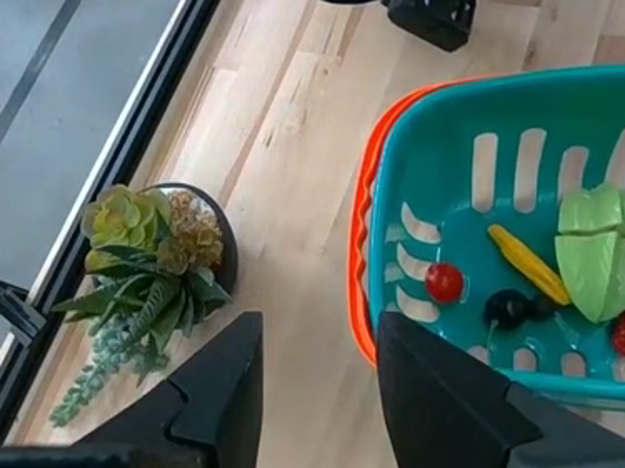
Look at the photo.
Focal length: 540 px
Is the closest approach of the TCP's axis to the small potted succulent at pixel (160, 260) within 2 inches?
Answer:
no
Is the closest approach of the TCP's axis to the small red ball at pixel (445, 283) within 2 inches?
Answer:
no
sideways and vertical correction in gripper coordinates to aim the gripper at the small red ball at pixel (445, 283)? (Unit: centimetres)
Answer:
9.2 to the right, then 8.1 down
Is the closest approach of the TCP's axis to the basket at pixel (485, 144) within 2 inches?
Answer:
no
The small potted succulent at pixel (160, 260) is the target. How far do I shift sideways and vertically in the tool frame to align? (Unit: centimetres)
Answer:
7.7 to the left, then 5.5 down
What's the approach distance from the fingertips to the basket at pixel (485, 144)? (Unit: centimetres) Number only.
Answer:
23.3
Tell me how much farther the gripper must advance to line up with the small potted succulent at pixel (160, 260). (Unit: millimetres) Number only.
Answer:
183
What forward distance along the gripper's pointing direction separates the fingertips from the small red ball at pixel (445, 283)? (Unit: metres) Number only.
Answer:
0.212
